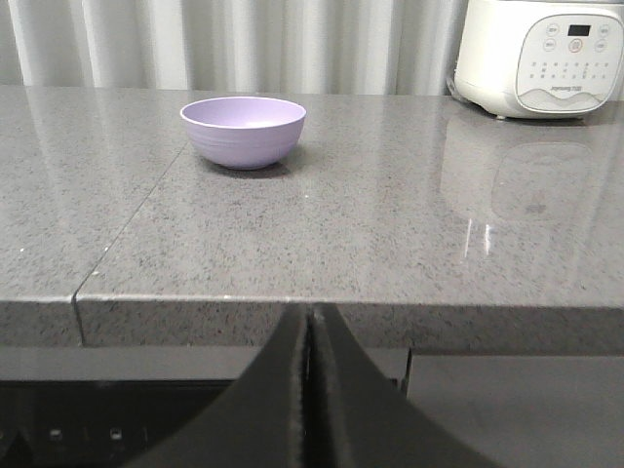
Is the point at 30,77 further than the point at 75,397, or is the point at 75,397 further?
the point at 30,77

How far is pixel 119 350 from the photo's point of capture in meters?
0.340

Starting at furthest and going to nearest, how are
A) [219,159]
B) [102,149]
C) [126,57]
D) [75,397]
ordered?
[126,57] > [102,149] > [219,159] > [75,397]

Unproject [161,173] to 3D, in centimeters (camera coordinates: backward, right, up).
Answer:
(-50.6, -15.7, 4.7)

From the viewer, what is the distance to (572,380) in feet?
1.170

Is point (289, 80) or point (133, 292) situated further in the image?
point (289, 80)

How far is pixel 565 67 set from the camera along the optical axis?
0.667m

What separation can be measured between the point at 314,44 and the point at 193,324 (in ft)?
2.189

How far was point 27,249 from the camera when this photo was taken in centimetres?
36.2

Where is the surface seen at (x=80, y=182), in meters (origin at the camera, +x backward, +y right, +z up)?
(-0.480, -0.228, 0.035)

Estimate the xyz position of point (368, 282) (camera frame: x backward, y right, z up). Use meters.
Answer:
(-0.333, 0.039, -0.044)

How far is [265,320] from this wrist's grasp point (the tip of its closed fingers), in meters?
0.204

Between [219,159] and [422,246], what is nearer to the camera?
[422,246]

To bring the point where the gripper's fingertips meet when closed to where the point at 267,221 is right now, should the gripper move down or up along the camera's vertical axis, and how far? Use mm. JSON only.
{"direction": "up", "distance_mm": 27}

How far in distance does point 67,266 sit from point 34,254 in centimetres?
3.5

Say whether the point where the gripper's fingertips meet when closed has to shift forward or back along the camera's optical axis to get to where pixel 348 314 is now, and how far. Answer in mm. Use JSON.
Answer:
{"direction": "forward", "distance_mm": 198}

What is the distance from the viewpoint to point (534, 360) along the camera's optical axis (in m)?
0.348

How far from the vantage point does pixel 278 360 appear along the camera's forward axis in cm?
8.8

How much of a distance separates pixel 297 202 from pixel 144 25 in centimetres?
60.9

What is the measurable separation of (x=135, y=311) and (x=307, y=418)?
24.4 cm

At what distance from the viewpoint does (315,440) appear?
0.314 feet

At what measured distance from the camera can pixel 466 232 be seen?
0.403m

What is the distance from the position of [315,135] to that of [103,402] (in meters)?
0.411

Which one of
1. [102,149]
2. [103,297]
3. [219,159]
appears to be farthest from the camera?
[102,149]

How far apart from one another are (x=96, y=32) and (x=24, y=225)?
1.891ft

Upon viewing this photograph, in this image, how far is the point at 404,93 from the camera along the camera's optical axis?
0.946 metres

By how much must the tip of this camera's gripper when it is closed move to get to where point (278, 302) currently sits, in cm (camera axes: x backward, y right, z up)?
(-19.4, -2.2, -2.5)
